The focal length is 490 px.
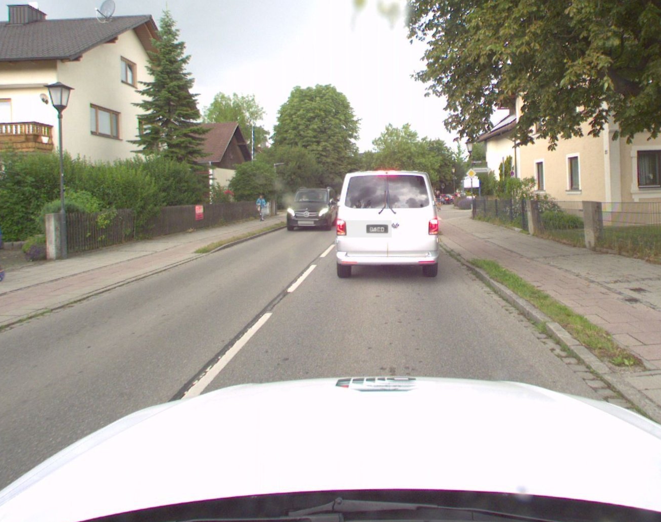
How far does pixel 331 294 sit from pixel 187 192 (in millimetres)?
14950

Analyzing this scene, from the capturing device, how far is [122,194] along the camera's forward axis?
633 inches

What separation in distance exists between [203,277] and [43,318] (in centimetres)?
307

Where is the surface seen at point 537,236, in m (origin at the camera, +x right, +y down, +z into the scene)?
(6.48, -0.77, 14.87)

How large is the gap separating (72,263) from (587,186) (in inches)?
688

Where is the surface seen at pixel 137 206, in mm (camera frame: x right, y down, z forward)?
(-6054, -1773, 16019)

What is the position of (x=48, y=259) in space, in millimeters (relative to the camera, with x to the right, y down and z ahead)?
(-6679, -116, 12406)

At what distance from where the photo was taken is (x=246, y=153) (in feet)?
177

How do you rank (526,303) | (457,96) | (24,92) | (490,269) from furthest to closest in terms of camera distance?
(24,92), (457,96), (490,269), (526,303)

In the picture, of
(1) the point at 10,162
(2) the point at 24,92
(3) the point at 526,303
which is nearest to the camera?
(3) the point at 526,303

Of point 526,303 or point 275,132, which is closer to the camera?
point 526,303

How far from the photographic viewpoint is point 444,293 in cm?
764

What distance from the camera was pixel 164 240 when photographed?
55.5 ft

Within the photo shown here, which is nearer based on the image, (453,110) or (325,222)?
(453,110)

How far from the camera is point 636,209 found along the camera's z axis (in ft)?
54.6

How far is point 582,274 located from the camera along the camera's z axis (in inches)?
312

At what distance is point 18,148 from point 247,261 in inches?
478

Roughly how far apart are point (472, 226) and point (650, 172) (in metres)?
6.99

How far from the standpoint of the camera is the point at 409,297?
7.41 m

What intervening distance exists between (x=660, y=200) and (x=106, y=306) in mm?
17763

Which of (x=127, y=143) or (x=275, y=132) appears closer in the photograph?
(x=127, y=143)

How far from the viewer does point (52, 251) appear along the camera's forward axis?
40.5 ft

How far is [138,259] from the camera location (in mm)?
12657
